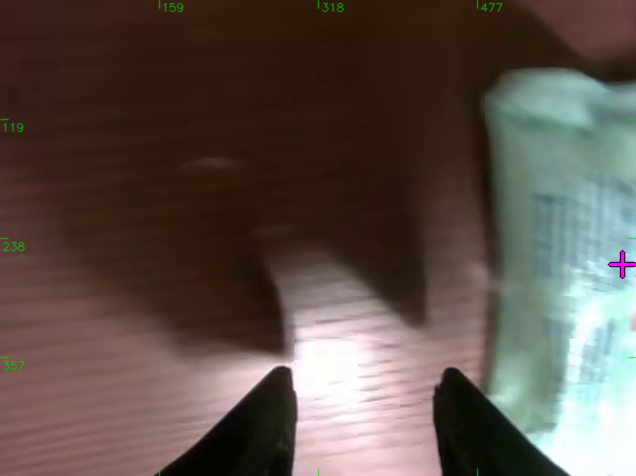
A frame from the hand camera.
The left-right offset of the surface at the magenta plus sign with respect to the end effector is 2 inches to the right.
